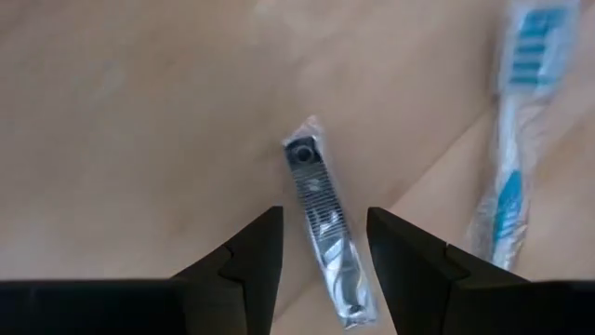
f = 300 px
what's the in-plane offset to the white-and-blue toothbrush at (542, 24) from the tool tip's line
[cm]
=> 7.9 cm right and 6.8 cm up to line up with the white-and-blue toothbrush at (542, 24).
Along the direction of approach, how far does the white-and-blue toothbrush at (542, 24) lie ahead of the tips in cm?
=> Roughly 2.6 cm ahead of the tips.
